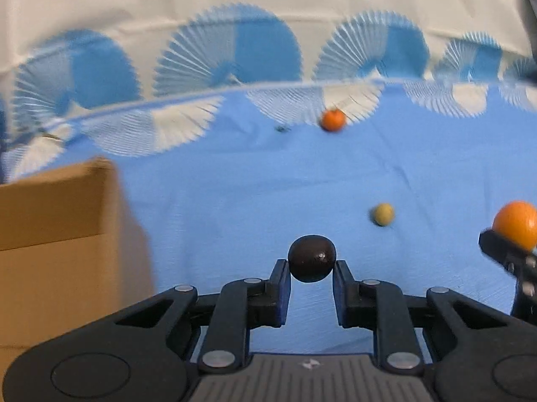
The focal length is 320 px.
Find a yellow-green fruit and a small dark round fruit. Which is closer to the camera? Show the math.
Yellow-green fruit: pixel (383, 213), depth ≈ 38.1 cm
Small dark round fruit: pixel (310, 253), depth ≈ 14.8 cm
Depths: 14.8 < 38.1
Answer: small dark round fruit
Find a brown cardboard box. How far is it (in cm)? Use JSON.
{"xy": [66, 260], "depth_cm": 26.9}
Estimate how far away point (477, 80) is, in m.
0.700
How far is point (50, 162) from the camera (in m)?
0.399
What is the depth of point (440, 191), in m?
0.435
